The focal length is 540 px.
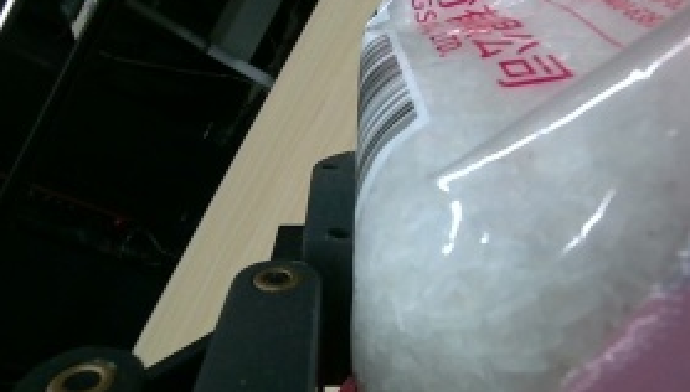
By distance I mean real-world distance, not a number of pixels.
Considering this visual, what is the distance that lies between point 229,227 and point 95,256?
112.5cm

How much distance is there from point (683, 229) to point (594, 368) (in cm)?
1.7

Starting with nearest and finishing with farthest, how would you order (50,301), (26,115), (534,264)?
(534,264) < (50,301) < (26,115)

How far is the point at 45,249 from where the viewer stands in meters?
1.383

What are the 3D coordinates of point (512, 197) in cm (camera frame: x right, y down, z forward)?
(2.0, 0.0, 6.4)

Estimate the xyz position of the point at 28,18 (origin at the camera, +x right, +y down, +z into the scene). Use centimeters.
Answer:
(-82.1, -46.1, 141.6)

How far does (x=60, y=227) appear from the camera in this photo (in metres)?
1.624

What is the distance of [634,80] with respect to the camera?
0.201 feet

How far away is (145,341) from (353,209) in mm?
504

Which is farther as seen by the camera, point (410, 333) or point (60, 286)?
point (60, 286)

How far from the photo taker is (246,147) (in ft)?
1.734

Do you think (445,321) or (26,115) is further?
(26,115)

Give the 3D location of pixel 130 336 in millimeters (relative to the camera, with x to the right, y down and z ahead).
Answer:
(-589, 387, 1492)

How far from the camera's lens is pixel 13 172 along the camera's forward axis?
1.017 m

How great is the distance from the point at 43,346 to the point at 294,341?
1.532 meters

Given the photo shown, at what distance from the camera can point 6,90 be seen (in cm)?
145.0

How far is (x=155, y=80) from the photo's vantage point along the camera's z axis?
1.692 meters

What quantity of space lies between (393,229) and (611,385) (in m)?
0.032

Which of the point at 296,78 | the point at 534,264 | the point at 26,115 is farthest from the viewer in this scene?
the point at 26,115

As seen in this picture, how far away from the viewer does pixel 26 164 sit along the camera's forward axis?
102.0cm

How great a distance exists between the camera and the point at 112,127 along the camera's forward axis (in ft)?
5.160

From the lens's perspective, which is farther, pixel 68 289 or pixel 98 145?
pixel 98 145

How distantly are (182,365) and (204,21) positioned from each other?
168.2cm
